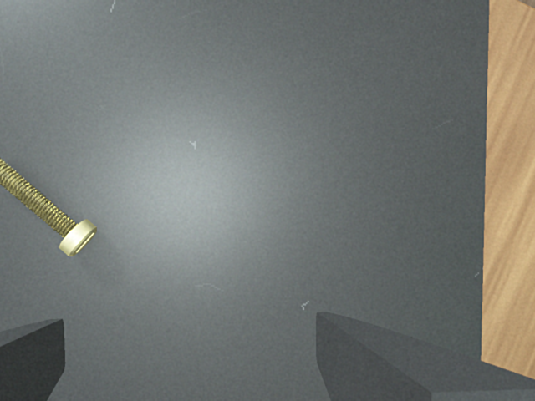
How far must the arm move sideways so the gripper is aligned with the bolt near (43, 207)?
Left 59 millimeters
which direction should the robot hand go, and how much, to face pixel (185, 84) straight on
Left 5 millimeters / up 89 millimeters
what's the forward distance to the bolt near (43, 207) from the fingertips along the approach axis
37 millimeters
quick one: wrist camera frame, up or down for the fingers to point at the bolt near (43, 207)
Up
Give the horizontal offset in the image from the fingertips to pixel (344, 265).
Right 62 millimeters
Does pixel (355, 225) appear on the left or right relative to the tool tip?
Right
